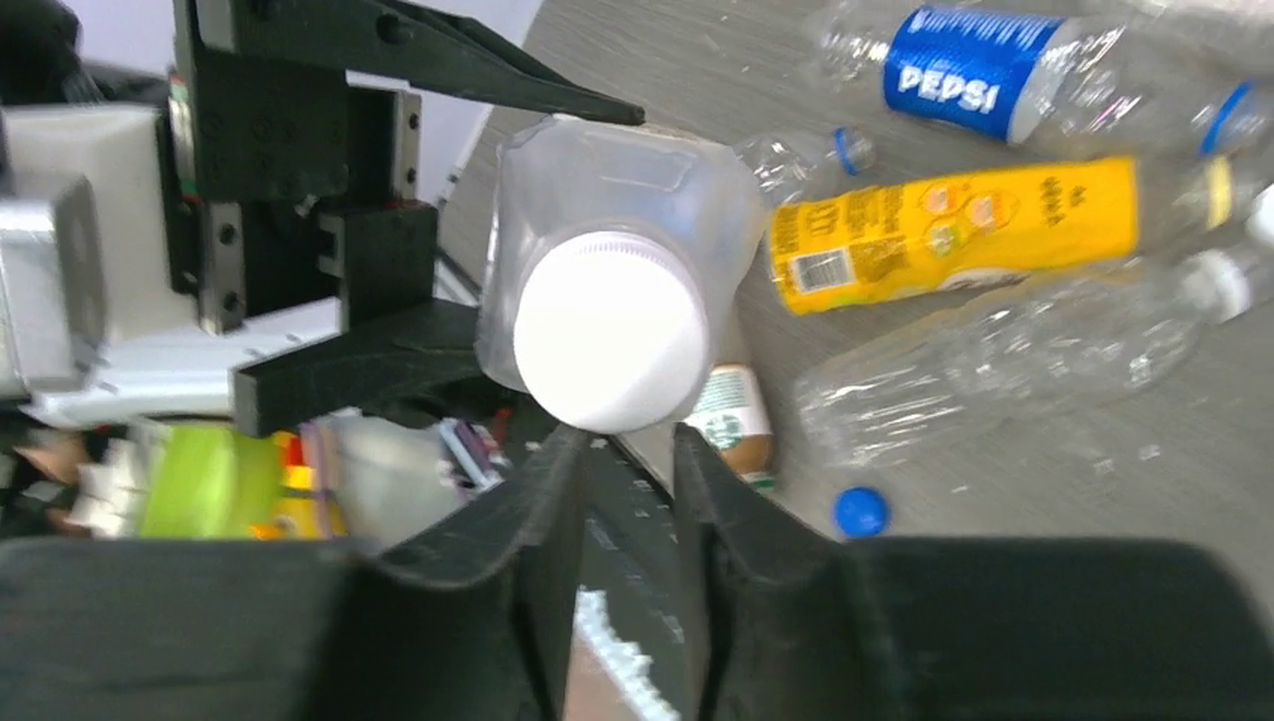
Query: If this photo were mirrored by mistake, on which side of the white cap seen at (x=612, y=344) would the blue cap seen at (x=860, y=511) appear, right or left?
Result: left
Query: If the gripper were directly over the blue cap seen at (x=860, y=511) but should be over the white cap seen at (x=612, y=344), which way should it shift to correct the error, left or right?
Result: left
